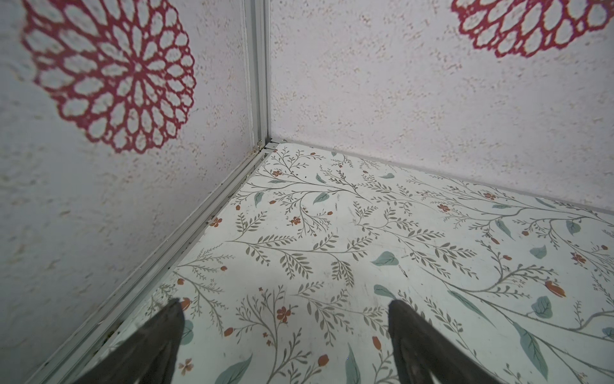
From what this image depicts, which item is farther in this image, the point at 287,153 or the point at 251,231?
the point at 287,153

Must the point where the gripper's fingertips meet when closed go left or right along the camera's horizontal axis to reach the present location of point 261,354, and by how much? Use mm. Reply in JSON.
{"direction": "left", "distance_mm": 22}

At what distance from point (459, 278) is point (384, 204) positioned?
12.0cm

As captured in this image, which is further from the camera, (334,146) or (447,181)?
(334,146)

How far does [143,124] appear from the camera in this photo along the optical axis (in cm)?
25.2

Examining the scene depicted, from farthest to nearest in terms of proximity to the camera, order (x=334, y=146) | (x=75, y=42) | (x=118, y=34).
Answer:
(x=334, y=146) → (x=118, y=34) → (x=75, y=42)

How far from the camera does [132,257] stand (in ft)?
0.91

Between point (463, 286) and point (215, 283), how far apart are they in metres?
0.26

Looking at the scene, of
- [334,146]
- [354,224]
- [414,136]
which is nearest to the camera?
[354,224]

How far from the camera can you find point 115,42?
0.21 metres

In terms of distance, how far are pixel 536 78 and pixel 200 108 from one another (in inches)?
19.34

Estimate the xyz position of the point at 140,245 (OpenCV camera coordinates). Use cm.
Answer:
(-19.6, 6.9, 28.6)

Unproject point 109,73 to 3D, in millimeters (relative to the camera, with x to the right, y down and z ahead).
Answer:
(-173, -105, 208)

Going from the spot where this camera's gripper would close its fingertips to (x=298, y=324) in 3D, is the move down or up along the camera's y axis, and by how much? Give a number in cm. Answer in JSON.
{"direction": "down", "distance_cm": 6.5}

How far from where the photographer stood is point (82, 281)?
0.749 ft

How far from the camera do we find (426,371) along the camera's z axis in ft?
0.26

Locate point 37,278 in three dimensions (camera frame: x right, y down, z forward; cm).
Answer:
(-22.5, 7.5, 19.2)

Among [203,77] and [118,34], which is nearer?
[118,34]

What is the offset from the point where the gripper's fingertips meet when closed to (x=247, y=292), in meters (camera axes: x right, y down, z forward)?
(-0.041, 0.047, 0.125)

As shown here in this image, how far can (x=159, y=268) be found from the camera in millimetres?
259

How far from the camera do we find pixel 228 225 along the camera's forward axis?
11.15 inches

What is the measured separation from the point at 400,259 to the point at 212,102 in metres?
0.35

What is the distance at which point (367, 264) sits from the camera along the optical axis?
0.24 m

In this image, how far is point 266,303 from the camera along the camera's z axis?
211mm

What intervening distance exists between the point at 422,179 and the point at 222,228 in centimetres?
33.7

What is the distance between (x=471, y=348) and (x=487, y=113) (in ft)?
1.10

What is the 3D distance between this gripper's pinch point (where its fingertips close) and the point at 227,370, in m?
0.12
